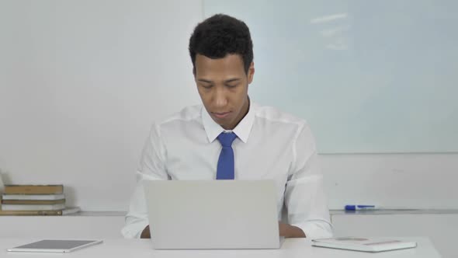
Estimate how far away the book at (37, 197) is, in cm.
346.3
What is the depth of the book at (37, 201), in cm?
345.7
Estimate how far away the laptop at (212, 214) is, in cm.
171.8
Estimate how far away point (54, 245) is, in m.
1.836
